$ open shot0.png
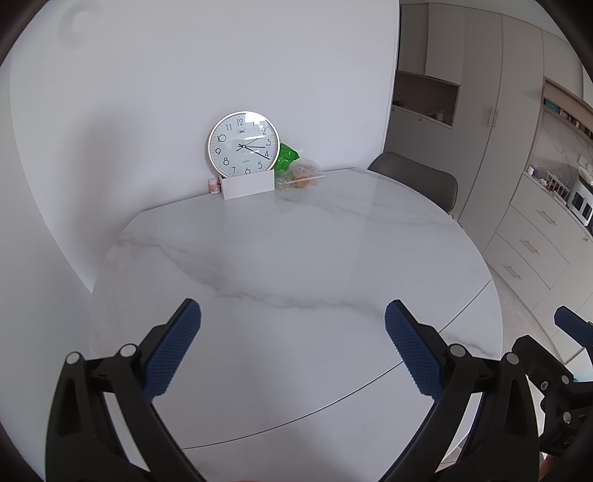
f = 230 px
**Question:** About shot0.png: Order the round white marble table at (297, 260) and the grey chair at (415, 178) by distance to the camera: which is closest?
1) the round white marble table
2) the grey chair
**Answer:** 1

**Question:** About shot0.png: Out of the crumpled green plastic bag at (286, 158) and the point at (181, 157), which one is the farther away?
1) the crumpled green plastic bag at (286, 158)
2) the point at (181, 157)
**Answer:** 1

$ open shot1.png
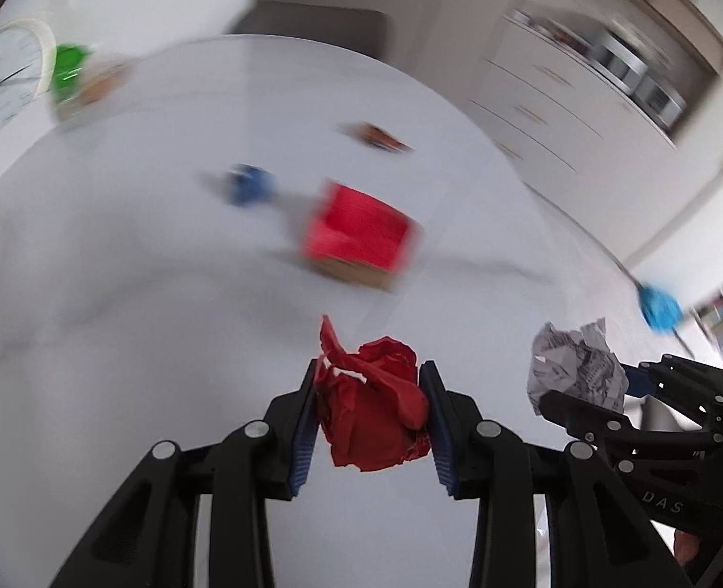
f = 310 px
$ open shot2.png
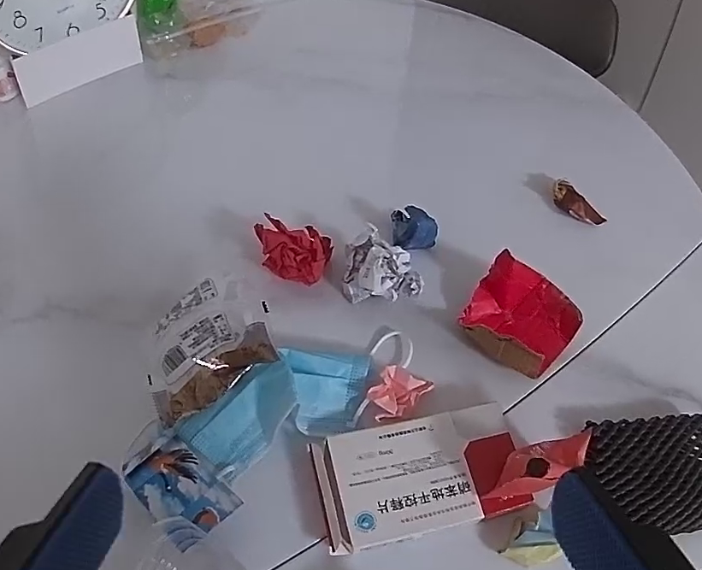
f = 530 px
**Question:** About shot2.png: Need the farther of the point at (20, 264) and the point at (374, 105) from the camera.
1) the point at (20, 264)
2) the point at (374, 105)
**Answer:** 2

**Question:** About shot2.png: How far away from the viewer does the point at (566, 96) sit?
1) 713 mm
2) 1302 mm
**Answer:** 1

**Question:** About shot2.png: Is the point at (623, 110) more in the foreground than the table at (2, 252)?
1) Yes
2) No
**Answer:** 2

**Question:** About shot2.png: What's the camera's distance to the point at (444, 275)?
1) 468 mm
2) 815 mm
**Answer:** 1

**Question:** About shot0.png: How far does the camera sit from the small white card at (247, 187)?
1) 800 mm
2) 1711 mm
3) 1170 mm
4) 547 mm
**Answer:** 1

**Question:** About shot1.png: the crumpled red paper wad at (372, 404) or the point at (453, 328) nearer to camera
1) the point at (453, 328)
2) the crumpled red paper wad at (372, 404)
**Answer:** 2

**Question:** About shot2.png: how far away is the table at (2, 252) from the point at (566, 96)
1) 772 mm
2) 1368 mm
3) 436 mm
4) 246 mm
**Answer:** 1

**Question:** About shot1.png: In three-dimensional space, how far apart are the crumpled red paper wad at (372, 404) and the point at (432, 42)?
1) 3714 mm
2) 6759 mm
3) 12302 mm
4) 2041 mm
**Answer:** 4

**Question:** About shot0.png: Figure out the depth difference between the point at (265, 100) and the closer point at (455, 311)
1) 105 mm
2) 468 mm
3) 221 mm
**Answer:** 3

